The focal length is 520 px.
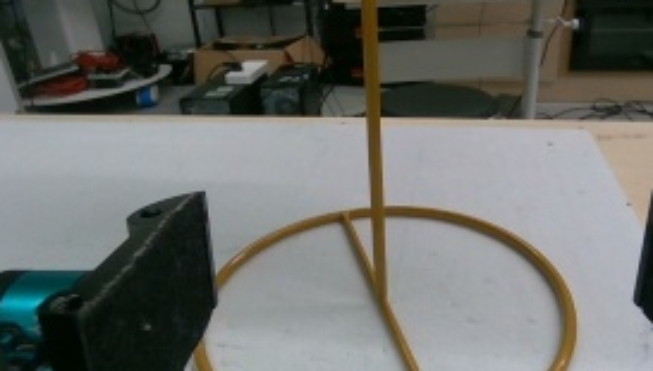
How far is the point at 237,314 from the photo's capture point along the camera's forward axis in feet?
0.747

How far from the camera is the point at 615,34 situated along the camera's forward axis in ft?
7.773

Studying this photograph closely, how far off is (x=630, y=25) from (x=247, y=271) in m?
2.668

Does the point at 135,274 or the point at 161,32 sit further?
the point at 161,32

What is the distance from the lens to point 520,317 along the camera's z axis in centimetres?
21.0

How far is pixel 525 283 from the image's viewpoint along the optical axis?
0.229m

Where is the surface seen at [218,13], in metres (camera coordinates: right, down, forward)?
(-0.667, -1.083, 3.363)

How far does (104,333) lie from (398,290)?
18.1 cm

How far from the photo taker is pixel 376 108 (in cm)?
18.6

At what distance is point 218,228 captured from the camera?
0.301 metres

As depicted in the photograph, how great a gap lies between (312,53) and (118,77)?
3.388ft

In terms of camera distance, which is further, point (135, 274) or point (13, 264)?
point (13, 264)

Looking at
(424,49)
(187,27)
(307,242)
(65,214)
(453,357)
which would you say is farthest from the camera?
(187,27)

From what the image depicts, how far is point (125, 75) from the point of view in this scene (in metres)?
2.928

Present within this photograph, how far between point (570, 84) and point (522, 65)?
741 mm

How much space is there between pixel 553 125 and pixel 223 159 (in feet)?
0.857

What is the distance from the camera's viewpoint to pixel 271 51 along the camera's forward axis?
2657 mm

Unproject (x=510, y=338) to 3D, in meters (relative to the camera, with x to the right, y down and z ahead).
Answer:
(0.073, 0.061, 0.199)

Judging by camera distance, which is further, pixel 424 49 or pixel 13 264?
pixel 424 49

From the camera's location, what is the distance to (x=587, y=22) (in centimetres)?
237.6

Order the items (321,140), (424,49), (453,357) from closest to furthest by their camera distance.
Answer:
(453,357), (321,140), (424,49)

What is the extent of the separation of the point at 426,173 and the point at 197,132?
0.687ft

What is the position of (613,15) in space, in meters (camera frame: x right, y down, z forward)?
(1.346, -0.797, 2.339)
